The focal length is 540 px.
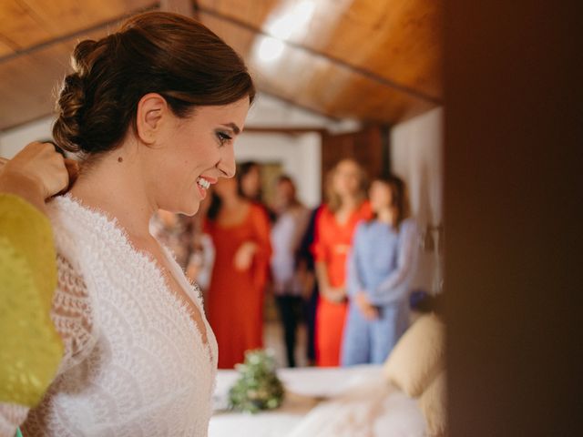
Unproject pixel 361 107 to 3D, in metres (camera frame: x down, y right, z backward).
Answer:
(-0.99, 0.62, -4.83)

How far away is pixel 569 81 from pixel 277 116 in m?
6.55

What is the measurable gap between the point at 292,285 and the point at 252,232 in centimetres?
81

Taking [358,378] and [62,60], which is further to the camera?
[358,378]

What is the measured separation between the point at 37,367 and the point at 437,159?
410mm

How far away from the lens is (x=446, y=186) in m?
0.52

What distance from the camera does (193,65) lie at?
0.74 meters

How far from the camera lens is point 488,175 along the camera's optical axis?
504 millimetres

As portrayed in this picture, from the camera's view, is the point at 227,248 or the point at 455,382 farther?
the point at 227,248

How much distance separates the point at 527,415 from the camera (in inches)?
20.4

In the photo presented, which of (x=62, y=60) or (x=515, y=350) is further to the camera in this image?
(x=62, y=60)

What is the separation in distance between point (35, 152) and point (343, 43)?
9.74ft

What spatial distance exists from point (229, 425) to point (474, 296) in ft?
4.49

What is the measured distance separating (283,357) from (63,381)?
4030 millimetres

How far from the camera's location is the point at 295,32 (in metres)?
3.60

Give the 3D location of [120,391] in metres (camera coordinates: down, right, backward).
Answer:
(0.22, -0.21, -0.67)

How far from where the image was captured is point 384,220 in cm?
310

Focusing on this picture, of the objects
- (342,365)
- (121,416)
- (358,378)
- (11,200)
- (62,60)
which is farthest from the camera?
(342,365)

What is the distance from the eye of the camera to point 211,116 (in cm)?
79

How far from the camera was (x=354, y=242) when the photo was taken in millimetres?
3193

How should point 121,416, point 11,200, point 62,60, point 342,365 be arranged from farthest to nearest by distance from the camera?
point 342,365
point 62,60
point 121,416
point 11,200

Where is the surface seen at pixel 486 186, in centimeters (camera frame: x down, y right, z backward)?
(-3, 18, -51)

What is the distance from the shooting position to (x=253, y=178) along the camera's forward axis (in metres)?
3.65
